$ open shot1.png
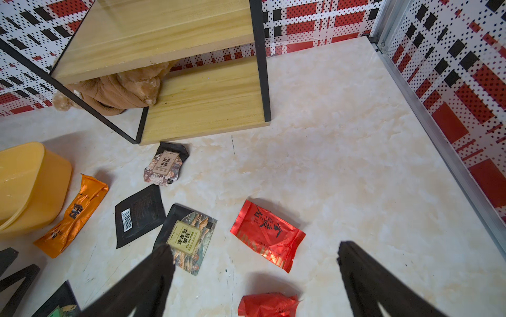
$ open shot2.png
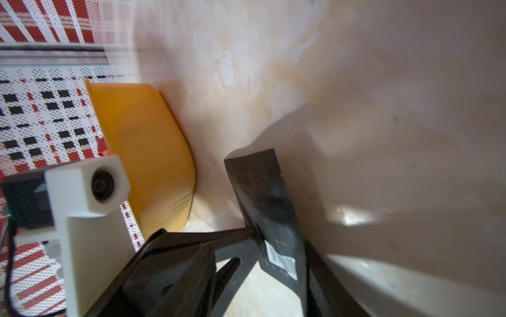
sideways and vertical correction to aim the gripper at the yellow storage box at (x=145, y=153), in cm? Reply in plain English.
Shift 9.9 centimetres left and 1.8 centimetres up.
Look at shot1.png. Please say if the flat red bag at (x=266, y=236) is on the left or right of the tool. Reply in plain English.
Right!
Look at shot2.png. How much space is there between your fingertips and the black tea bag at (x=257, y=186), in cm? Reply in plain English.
3.6 centimetres.
